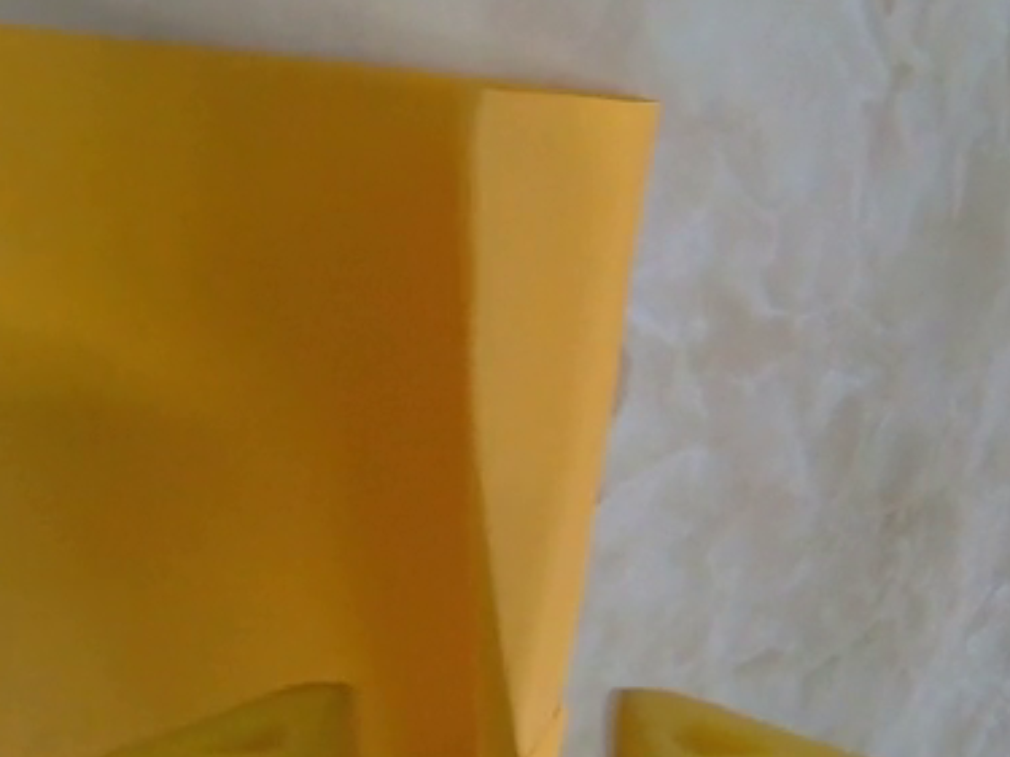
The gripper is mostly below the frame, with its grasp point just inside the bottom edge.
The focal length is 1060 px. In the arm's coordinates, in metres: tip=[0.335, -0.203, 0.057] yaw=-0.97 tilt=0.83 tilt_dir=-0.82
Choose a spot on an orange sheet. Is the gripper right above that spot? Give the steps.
Orange sheet: pixel (286, 313)
Spot straight below the gripper: (290, 616)
Error right in the image ≈ 0.005 m
Error up in the image ≈ 0.032 m
Image right, in the arm's axes = (cos(yaw), sin(yaw)) = (cos(-0.97), sin(-0.97)) = (0.565, -0.825)
Image up, in the arm's axes = (-sin(yaw), cos(yaw)) = (0.825, 0.565)
Move = error right · image right + error up · image up = 0.005 · (0.565, -0.825) + 0.032 · (0.825, 0.565) = (0.029, 0.014) m
Goal = tip + move = (0.335, -0.203) + (0.029, 0.014) = (0.364, -0.189) m
Length of the move = √(0.029² + 0.014²) = 0.032 m
Lined up (within 0.02 m)? 0.032 ≥ 0.02, so no
